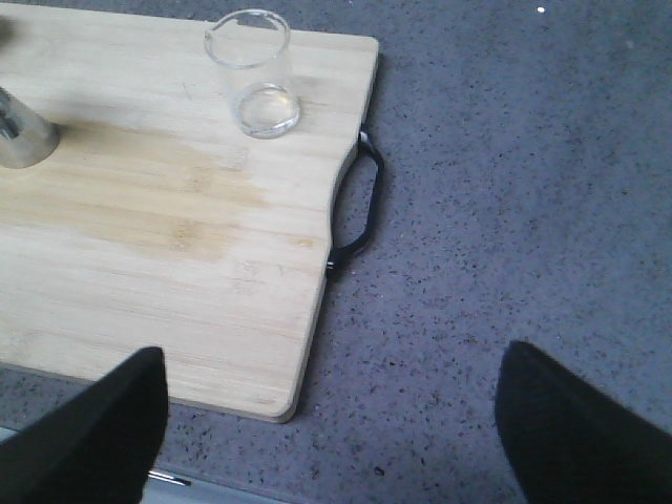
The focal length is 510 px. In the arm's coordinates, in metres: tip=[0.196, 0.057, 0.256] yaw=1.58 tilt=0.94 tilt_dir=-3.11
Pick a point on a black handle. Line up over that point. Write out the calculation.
Black handle: pixel (341, 254)
Going straight down, the gripper lands at: (354, 481)
Gap right in the image ≈ -0.002 m
Gap up in the image ≈ 0.114 m
Image right, in the arm's axes = (cos(yaw), sin(yaw)) = (cos(1.58), sin(1.58)) = (-0.009, 1.000)
Image up, in the arm's axes = (-sin(yaw), cos(yaw)) = (-1.000, -0.009)
Move = gap right × image right + gap up × image up = -0.002 × (-0.009, 1.000) + 0.114 × (-1.000, -0.009) = (-0.114, -0.003) m
Target = tip + move = (0.196, 0.057) + (-0.114, -0.003) = (0.082, 0.054) m
Length of the move = √((-0.114)² + (-0.003)²) = 0.114 m
Lined up to begin with (within 0.02 m)? 0.114 ≥ 0.02, so no
